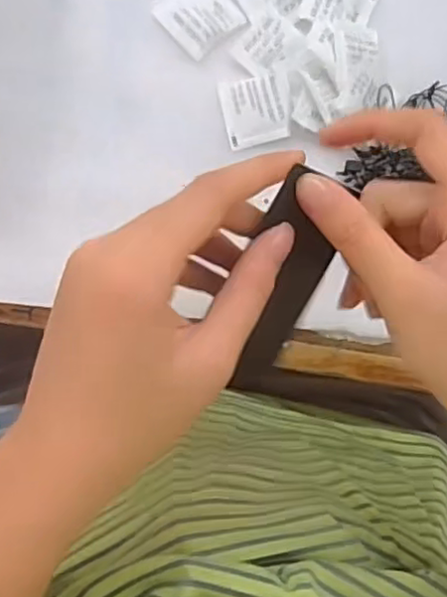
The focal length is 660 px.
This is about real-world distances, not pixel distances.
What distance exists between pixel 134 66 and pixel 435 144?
202mm

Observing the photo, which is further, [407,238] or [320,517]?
[320,517]

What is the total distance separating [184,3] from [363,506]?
0.302 meters

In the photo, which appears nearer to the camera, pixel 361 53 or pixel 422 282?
pixel 422 282

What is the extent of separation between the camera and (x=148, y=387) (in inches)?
9.00

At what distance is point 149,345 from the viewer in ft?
0.728

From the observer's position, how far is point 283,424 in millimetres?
424

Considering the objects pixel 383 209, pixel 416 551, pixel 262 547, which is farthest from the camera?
pixel 416 551

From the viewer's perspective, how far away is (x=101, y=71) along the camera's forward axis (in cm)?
37.2

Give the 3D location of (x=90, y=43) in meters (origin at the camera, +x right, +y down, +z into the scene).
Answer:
(-0.076, -0.146, 0.372)

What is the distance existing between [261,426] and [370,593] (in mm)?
124

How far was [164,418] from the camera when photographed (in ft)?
0.775

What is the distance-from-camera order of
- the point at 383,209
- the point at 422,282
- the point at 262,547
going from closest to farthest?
the point at 422,282 → the point at 383,209 → the point at 262,547

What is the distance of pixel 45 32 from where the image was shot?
1.204 ft

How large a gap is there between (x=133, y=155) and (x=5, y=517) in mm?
206

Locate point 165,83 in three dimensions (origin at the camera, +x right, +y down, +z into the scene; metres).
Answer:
(-0.034, -0.125, 0.377)

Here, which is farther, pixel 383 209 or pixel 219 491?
pixel 219 491

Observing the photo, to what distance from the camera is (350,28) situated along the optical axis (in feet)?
1.251

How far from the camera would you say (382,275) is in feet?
0.781

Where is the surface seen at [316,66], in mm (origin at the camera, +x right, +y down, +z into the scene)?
(54, -134, 369)

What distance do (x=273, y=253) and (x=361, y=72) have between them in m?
0.179

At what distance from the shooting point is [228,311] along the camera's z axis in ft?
0.776

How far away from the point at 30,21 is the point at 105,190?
0.339 feet
